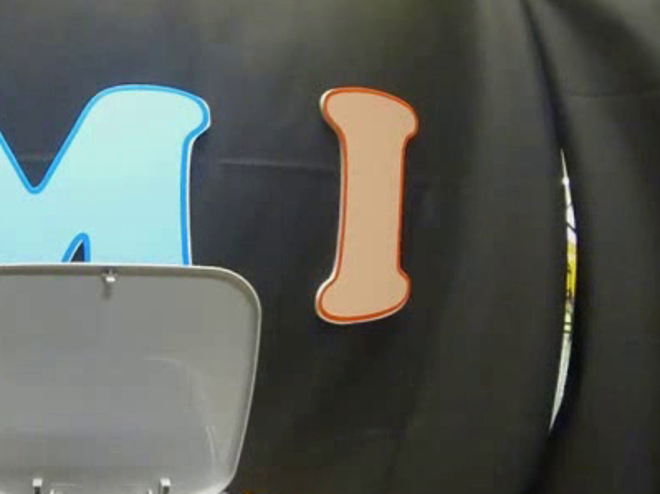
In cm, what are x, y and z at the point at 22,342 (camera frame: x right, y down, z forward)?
(-18.3, 6.7, 27.5)

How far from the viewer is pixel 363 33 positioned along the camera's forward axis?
0.692 metres

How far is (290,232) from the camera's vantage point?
599 mm

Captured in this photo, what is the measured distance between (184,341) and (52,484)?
0.507 feet

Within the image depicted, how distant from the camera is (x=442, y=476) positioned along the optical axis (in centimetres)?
74.3

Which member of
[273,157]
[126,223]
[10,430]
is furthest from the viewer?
[273,157]

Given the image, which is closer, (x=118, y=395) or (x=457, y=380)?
(x=118, y=395)

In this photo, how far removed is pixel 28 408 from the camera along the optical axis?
0.283m

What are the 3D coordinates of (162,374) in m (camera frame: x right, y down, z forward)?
(-0.103, 0.093, 0.317)

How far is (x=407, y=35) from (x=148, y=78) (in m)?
0.414

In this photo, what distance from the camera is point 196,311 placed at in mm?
319

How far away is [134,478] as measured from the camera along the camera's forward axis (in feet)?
1.049

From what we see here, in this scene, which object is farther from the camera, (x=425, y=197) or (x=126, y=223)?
(x=425, y=197)

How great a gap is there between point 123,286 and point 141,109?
0.954 feet

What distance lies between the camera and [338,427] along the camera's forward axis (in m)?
0.663

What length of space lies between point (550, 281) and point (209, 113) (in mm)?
581

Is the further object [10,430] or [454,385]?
[454,385]

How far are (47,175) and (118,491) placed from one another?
33.9cm

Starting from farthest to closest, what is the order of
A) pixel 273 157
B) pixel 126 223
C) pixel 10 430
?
1. pixel 273 157
2. pixel 126 223
3. pixel 10 430

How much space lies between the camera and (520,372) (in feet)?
2.546

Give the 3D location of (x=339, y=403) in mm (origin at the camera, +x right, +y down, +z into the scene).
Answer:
(23, 223, 660)

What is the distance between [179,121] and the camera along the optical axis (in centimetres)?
52.7

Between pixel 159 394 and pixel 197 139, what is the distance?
33.3 centimetres
